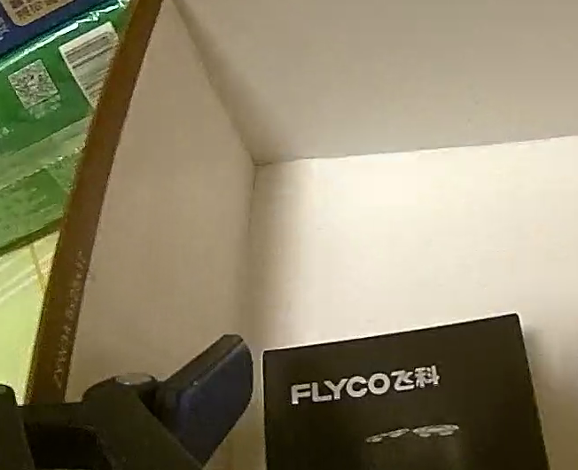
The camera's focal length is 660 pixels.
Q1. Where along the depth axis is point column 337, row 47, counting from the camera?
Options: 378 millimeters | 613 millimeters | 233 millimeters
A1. 233 millimeters

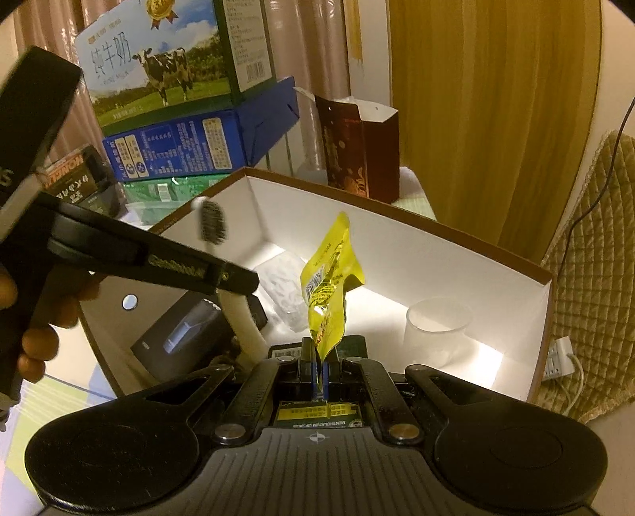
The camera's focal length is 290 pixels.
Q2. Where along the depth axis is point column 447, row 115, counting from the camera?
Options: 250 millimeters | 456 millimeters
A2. 456 millimeters

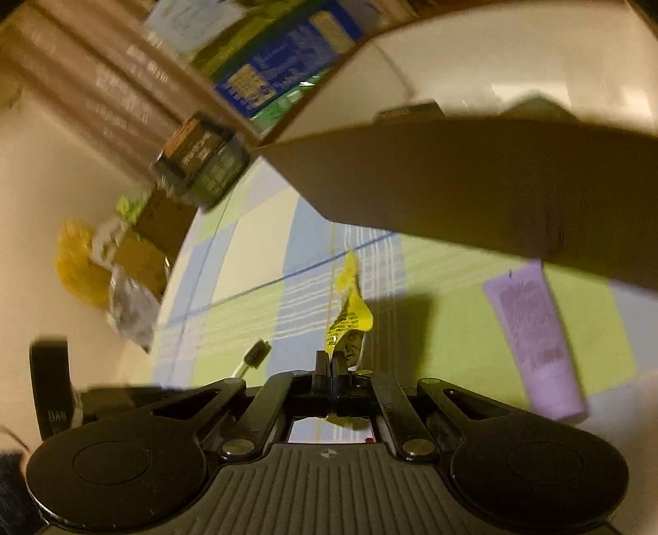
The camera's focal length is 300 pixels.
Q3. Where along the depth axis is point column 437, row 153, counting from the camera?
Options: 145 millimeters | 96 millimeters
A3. 145 millimeters

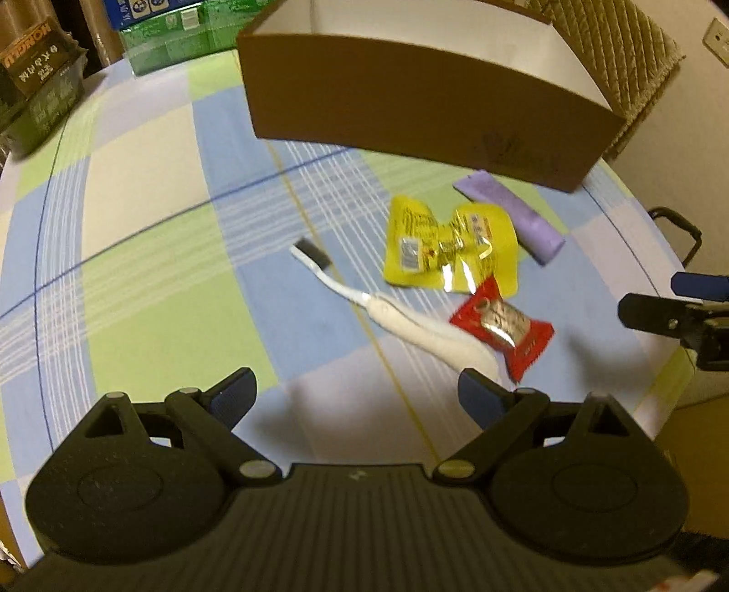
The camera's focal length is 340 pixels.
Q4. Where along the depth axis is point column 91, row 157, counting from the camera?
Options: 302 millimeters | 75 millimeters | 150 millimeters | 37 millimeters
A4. 302 millimeters

